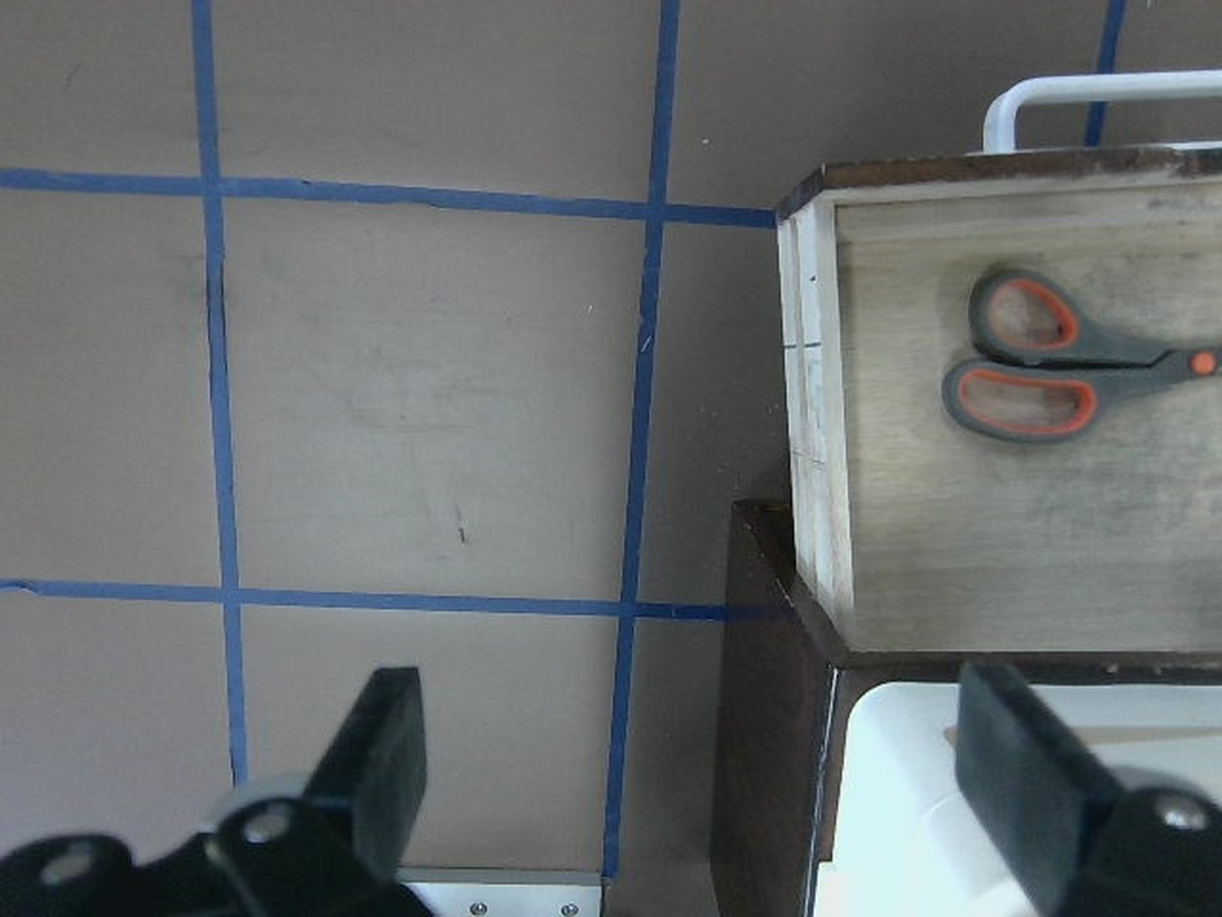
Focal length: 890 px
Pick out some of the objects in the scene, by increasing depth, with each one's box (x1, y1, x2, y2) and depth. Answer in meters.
white plastic container: [813, 682, 1222, 917]; 0.274 m
gray and red scissors: [943, 269, 1222, 443]; 0.396 m
wooden drawer: [779, 149, 1222, 650]; 0.412 m

